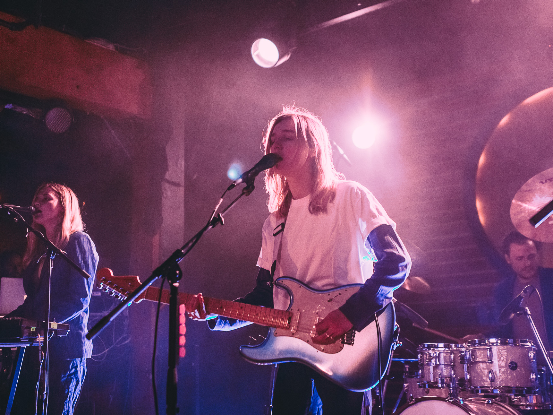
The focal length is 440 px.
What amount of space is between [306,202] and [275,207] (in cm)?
31

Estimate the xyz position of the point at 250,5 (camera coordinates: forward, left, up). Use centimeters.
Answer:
(575, 34, 261)

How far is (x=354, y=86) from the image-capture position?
6.55m

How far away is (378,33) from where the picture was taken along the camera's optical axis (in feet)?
20.0

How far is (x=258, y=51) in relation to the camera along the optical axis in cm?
500

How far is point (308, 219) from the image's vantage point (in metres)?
2.68

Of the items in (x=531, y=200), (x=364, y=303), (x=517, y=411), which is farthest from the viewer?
(x=531, y=200)

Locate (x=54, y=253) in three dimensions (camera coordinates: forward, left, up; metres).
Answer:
(3.39, 1.70, -0.35)

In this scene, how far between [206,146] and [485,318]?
4.28 metres

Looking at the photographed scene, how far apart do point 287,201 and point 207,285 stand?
3.25 m

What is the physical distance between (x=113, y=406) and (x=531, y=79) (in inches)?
259

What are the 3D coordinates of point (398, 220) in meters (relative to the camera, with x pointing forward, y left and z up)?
(6.13, -1.69, -0.18)

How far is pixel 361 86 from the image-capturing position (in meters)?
6.51

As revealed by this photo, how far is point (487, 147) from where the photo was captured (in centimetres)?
551

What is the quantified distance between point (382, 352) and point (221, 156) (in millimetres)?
4593

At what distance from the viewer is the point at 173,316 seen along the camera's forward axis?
1.81 m

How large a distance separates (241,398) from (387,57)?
500 cm

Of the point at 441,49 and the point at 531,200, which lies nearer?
the point at 531,200

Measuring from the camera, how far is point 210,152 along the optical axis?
20.9ft

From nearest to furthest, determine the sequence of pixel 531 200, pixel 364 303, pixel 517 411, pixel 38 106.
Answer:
1. pixel 364 303
2. pixel 517 411
3. pixel 531 200
4. pixel 38 106

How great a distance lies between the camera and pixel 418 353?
13.3 ft

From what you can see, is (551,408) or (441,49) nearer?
(551,408)

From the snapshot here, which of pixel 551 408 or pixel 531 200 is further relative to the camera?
pixel 531 200
